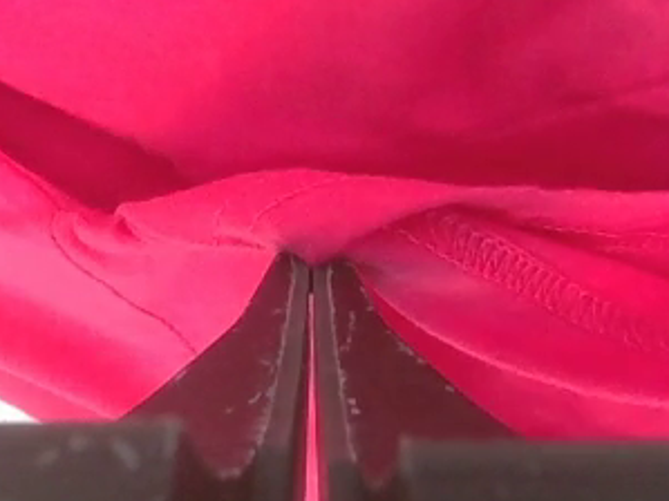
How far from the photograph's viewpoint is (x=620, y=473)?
0.104 ft

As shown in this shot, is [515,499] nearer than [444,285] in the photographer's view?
Yes

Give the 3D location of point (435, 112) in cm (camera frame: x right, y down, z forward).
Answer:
(2.3, -3.2, 19.0)

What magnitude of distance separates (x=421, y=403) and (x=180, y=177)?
0.133 m

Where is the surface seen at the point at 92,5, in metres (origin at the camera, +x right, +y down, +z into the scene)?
(-0.056, -0.058, 0.196)

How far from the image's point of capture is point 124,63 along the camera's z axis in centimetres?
19.9

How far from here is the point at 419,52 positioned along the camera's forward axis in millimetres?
186

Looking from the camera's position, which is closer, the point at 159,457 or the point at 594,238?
the point at 159,457

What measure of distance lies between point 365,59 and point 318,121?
1.8 cm

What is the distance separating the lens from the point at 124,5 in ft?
0.637

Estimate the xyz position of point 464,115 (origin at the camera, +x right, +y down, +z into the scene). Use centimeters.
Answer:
(2.9, -3.1, 18.8)

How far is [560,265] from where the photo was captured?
0.182 meters

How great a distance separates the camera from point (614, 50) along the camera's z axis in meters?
0.173

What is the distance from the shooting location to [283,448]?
0.244ft

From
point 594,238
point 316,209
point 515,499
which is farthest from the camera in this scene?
point 594,238

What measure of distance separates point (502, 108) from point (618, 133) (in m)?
0.025

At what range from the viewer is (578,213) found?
0.583ft

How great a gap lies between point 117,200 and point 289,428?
0.135 meters

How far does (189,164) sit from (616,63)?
0.099 m

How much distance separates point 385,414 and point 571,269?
0.112 m

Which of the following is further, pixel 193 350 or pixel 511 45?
pixel 193 350

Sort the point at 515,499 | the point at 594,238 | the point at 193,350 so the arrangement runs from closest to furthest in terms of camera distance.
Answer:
the point at 515,499 → the point at 594,238 → the point at 193,350

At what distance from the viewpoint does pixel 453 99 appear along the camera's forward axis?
0.188 m
